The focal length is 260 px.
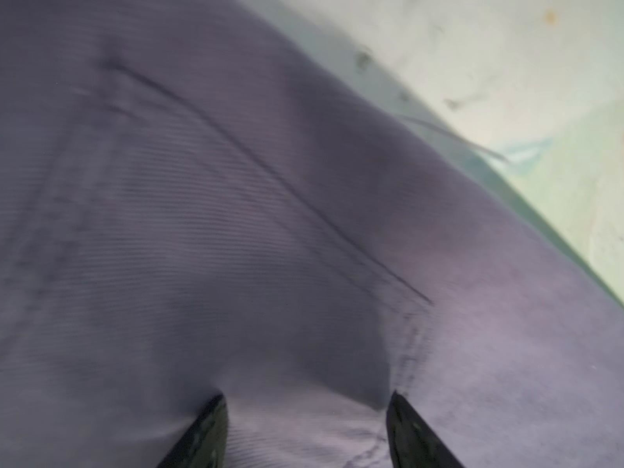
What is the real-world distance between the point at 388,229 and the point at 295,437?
3.33 inches

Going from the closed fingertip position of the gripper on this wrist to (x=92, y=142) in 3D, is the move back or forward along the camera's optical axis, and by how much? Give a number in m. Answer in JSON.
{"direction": "back", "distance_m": 0.018}

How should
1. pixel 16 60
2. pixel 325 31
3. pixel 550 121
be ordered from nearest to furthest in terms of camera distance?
pixel 16 60 → pixel 325 31 → pixel 550 121

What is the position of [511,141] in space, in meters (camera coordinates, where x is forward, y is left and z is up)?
(0.122, -0.088, 0.038)

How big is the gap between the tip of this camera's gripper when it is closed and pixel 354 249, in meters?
0.056

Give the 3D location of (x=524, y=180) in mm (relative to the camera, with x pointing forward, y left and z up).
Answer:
(126, -98, 22)

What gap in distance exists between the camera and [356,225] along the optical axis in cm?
9.8

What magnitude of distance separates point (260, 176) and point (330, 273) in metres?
0.040

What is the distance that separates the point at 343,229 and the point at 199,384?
0.235 ft

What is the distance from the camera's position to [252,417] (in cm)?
9.3

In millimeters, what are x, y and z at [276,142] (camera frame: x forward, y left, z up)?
(87, 12, 27)

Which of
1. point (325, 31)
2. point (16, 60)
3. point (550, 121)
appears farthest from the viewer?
point (550, 121)

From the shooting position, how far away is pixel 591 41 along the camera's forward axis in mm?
129

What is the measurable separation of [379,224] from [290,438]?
86 millimetres

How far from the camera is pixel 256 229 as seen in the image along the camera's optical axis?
0.288ft

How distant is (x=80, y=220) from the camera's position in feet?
0.239

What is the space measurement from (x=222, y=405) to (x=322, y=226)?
65 mm

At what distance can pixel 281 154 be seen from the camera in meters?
0.088

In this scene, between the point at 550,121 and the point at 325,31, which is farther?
the point at 550,121

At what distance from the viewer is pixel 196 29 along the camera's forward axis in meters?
0.078

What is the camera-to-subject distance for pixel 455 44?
4.31 inches

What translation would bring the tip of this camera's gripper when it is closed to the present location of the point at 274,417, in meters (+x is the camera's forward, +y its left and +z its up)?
(0.005, 0.011, -0.007)

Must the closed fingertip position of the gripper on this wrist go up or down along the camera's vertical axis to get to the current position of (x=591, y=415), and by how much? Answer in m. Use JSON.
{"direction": "down", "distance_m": 0.032}

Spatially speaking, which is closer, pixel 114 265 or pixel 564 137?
pixel 114 265

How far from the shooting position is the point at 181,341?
0.084 meters

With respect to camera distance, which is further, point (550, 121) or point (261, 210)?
point (550, 121)

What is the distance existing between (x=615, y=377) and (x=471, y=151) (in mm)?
145
